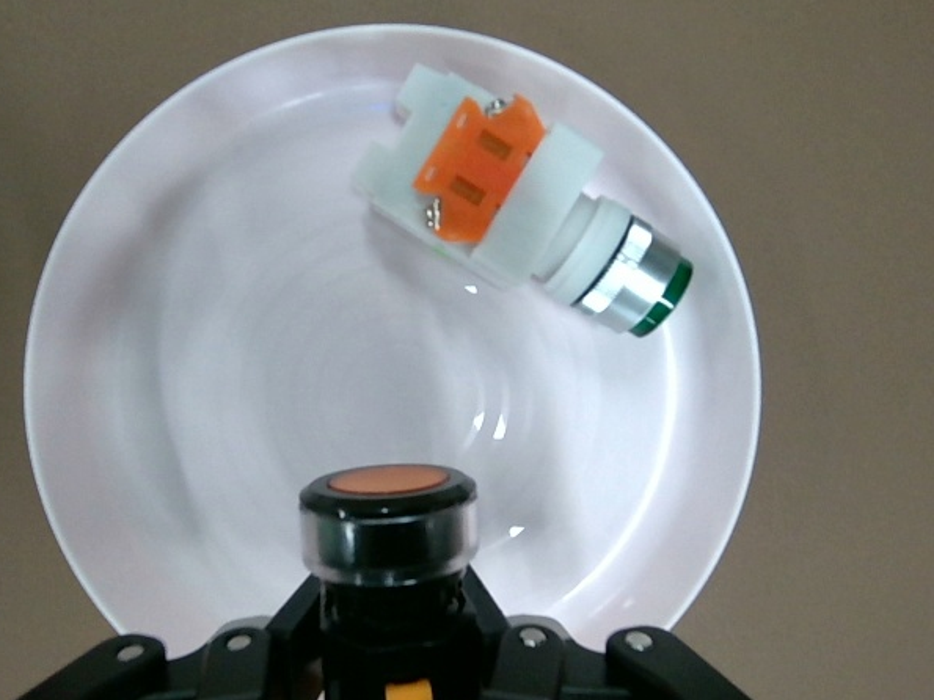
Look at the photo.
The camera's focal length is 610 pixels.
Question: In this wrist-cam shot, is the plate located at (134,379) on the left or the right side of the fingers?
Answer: Left.

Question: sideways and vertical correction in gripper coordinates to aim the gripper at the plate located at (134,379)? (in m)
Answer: Left 0.07 m, up 0.06 m.

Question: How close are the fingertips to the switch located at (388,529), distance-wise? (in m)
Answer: 0.07 m.

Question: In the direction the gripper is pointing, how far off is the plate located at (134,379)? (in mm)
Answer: 8 mm.

